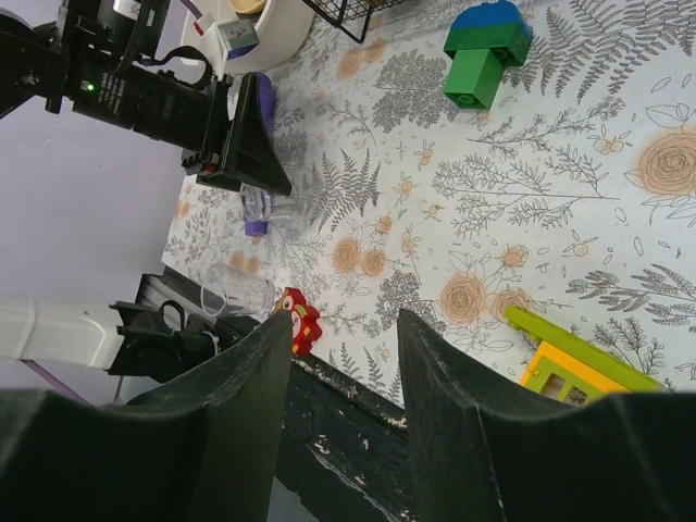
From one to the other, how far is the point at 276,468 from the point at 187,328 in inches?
11.22

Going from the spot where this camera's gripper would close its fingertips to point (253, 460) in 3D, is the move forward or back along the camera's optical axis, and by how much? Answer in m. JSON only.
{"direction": "back", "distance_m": 0.059}

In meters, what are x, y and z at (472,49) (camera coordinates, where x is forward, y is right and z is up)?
(0.354, 0.104, 0.181)

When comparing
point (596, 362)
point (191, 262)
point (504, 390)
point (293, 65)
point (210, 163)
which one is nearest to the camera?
point (504, 390)

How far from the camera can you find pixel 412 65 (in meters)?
0.44

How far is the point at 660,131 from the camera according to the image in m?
0.28

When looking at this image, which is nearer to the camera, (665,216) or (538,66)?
(665,216)

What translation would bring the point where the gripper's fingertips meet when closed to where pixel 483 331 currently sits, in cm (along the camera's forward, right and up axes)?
(18.9, 10.8, -3.3)

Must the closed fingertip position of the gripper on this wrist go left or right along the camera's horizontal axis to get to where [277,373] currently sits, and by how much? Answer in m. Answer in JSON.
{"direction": "left", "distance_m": 0.018}

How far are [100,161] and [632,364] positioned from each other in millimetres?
793

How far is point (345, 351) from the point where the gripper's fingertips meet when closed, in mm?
293

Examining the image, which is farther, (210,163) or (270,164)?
(270,164)

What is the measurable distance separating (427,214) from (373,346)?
135 mm

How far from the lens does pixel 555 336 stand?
271mm

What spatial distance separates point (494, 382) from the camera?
0.08m

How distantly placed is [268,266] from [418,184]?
0.774 feet

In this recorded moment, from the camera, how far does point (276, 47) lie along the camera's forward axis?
1.851 feet

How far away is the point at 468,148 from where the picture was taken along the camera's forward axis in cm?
37.7

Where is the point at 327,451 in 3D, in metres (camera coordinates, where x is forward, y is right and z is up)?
(0.430, -0.021, -0.188)

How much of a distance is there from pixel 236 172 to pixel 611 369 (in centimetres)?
33.5

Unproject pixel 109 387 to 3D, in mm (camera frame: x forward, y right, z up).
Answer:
(813, -459, -234)

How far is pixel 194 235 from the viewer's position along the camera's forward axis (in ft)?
2.35

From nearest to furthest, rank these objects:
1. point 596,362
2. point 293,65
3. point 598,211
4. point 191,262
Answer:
1. point 596,362
2. point 598,211
3. point 293,65
4. point 191,262

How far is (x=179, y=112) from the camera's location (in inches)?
14.31

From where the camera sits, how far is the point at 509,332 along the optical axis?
324mm

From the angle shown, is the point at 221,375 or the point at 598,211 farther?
the point at 598,211

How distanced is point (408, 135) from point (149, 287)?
0.61 metres
